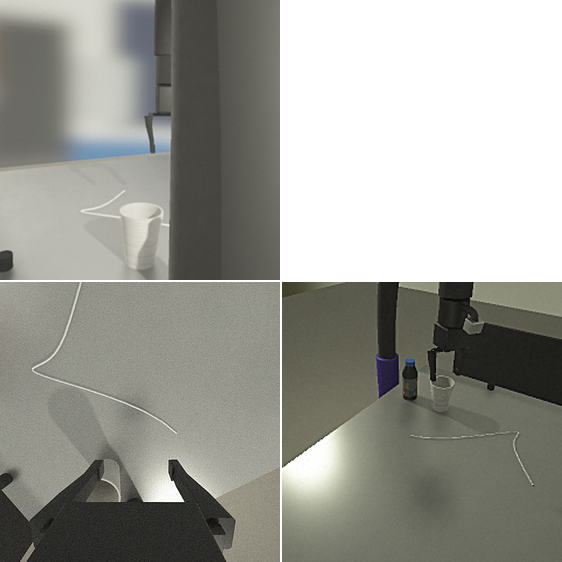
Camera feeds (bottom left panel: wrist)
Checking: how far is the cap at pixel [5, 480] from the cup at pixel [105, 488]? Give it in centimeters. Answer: 20.5
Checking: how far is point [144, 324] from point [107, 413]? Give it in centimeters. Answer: 17.7
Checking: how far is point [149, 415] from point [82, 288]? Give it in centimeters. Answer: 24.9
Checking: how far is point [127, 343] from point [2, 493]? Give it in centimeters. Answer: 73.4
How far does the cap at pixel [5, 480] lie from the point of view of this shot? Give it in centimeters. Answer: 31.1
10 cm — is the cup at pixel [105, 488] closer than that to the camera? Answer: no
